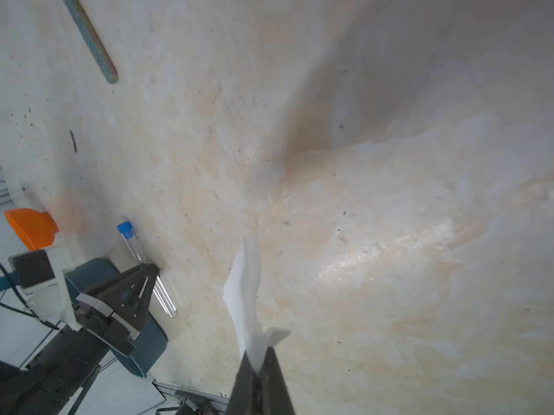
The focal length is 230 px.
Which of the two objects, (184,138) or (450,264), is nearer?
(450,264)

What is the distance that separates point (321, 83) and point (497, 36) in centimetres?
6.3

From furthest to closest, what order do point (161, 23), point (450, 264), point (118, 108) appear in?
point (118, 108), point (161, 23), point (450, 264)

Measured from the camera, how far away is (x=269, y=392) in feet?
0.220

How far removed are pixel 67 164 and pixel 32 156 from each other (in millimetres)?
142

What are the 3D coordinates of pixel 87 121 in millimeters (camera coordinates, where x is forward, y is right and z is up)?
(249, -212, 88)

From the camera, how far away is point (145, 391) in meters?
0.684

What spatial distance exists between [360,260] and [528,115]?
0.095m

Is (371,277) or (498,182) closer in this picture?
(498,182)

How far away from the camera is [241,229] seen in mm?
197

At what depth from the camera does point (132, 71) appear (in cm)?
18.2

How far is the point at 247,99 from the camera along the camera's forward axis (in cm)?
14.4

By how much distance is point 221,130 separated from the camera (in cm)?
16.4

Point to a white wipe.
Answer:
(245, 287)

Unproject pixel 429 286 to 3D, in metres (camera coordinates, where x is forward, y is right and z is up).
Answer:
(0.138, 0.087, -0.042)

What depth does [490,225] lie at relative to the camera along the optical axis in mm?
113

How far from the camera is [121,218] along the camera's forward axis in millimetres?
311

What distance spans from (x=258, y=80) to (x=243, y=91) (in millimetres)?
12
